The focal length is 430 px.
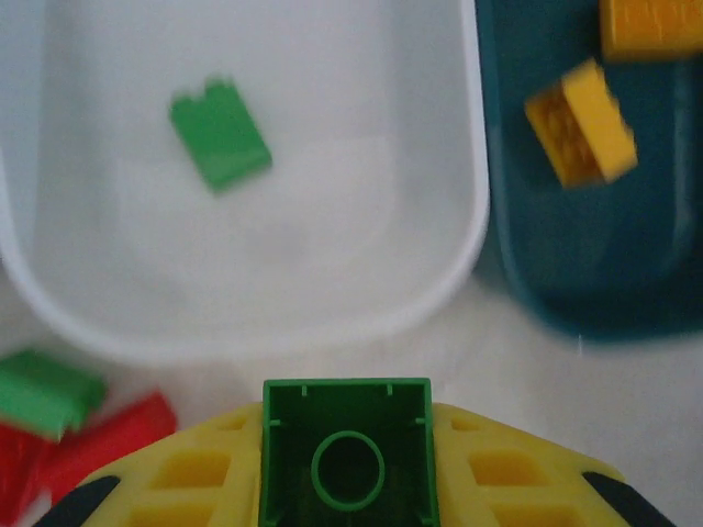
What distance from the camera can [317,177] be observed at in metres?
0.208

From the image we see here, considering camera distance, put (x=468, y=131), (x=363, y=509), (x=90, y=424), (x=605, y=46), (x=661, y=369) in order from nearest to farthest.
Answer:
(x=363, y=509) < (x=468, y=131) < (x=90, y=424) < (x=605, y=46) < (x=661, y=369)

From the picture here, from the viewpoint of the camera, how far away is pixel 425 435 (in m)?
0.078

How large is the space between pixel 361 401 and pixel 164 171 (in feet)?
0.513

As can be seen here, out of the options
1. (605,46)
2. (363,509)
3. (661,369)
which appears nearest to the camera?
(363,509)

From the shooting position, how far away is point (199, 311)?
0.205 meters

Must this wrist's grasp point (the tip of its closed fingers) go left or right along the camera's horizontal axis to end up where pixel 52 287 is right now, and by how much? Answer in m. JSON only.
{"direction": "left", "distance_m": 0.099}

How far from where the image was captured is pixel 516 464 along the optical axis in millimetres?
70

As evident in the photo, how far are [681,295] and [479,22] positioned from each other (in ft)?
0.552

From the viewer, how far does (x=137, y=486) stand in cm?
6.1

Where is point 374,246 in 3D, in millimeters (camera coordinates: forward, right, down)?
(213, 14, -9)

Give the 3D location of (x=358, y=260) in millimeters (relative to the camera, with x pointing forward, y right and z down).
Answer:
(214, 7, -2)

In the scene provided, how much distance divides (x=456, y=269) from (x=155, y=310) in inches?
5.05

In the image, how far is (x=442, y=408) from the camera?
8.6 centimetres

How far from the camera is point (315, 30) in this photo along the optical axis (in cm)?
20.3

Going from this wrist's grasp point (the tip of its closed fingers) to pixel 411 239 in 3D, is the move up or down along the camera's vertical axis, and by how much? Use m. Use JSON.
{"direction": "up", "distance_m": 0.046}

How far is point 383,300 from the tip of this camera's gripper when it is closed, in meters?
0.074

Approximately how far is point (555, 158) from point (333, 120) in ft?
0.378

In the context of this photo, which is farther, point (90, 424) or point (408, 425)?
point (90, 424)

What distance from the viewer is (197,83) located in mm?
197

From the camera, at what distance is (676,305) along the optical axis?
0.666 feet

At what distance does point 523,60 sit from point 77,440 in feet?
0.904

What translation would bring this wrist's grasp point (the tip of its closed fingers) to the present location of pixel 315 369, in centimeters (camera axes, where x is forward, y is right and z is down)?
(12.3, -1.5, 1.7)

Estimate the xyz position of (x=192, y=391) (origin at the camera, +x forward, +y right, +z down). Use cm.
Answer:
(20.7, -7.4, 6.1)

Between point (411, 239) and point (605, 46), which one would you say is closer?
point (411, 239)

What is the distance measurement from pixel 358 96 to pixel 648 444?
0.256 meters

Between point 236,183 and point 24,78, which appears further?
point 236,183
